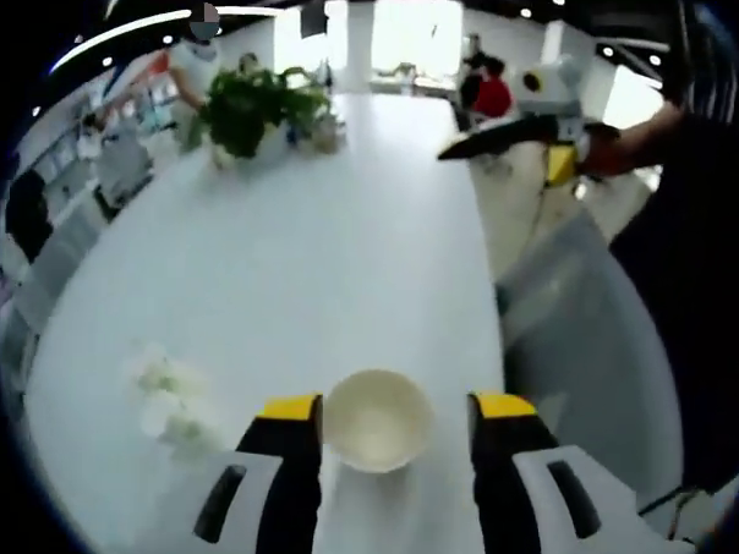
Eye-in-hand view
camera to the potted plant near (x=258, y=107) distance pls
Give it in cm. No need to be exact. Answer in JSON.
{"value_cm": 50}
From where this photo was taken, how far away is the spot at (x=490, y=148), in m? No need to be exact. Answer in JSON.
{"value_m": 0.26}
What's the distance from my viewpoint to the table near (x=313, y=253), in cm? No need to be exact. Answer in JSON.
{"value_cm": 41}
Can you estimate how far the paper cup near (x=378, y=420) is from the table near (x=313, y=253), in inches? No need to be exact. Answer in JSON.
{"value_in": 12}
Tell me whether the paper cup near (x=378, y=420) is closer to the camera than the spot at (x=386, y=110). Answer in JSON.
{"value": true}
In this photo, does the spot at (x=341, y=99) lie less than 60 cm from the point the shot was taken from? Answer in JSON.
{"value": false}
